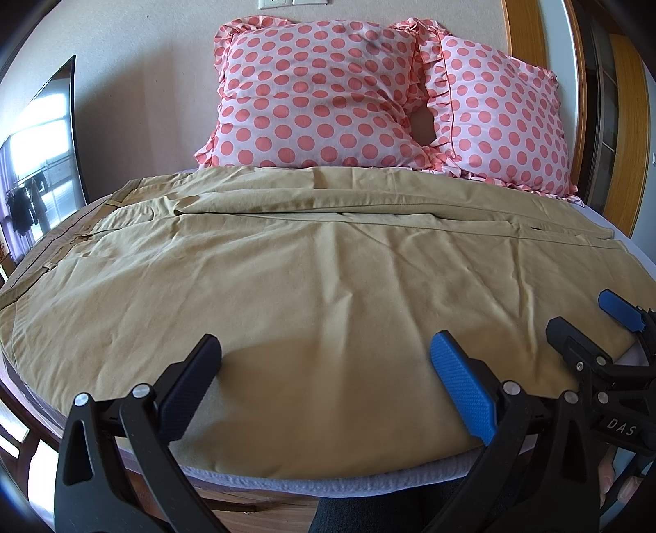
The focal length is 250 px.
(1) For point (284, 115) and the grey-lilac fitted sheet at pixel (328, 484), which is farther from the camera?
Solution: point (284, 115)
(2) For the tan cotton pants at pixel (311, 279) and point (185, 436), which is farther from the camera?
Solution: tan cotton pants at pixel (311, 279)
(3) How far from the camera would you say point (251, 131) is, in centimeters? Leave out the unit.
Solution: 37.9
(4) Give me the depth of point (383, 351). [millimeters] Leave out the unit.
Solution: 114
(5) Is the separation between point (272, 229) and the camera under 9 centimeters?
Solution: No
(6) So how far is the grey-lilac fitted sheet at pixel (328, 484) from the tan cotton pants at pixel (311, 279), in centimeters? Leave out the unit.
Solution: 11.9
